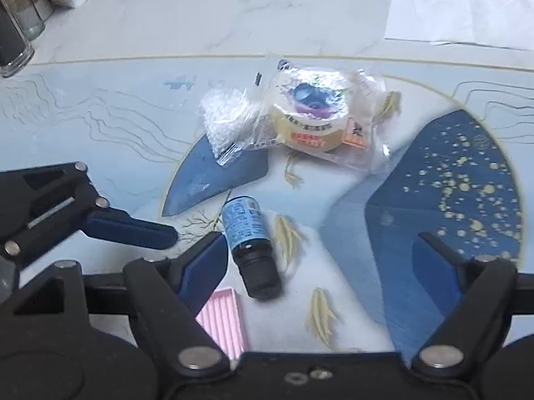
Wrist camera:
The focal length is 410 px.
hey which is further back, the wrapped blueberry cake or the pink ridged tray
the wrapped blueberry cake
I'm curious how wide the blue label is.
1.0 inches
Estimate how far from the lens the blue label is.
9.3 inches
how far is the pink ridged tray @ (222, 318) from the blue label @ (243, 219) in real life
2.4 inches
